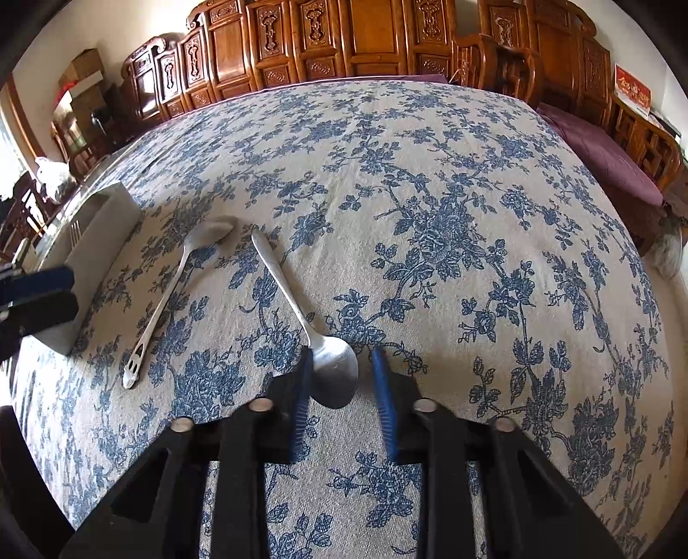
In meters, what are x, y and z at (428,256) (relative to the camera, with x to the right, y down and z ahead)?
(0.054, -0.021, 0.160)

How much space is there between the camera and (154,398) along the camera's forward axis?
12.9cm

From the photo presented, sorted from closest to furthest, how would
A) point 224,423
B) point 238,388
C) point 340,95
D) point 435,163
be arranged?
point 224,423, point 238,388, point 435,163, point 340,95

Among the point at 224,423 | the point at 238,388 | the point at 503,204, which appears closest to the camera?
the point at 224,423

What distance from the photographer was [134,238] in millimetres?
228

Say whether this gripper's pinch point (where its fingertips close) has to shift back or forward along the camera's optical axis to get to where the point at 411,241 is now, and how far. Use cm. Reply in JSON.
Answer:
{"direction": "forward", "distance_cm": 4.0}

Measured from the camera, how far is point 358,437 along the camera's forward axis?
0.361 ft

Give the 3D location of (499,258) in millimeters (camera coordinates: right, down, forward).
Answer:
(104, -21, 152)

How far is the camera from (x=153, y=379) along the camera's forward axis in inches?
5.35

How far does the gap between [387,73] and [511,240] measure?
109.7cm

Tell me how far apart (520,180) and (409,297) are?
18.0 centimetres

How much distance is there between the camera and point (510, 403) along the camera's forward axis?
10.5cm

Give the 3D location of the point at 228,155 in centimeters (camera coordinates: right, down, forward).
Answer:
(-14.7, -17.3, 28.6)

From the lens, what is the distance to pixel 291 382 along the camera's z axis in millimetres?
94

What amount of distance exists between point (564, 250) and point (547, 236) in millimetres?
18

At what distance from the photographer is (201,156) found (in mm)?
308

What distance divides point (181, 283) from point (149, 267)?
0.058m

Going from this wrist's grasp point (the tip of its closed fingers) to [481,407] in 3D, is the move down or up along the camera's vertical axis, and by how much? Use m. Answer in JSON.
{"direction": "down", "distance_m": 0.021}

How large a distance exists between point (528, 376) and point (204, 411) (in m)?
0.179

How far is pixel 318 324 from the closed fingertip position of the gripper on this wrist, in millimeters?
27

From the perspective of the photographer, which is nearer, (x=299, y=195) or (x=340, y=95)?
(x=299, y=195)

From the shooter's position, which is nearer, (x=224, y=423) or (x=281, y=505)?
(x=224, y=423)

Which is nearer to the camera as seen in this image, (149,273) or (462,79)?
(149,273)

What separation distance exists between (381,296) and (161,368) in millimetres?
150

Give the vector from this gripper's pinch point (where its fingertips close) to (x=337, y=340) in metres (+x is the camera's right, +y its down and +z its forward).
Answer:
(-0.003, -0.011, 0.004)

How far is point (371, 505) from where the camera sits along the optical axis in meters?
0.090

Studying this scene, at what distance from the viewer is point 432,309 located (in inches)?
5.53
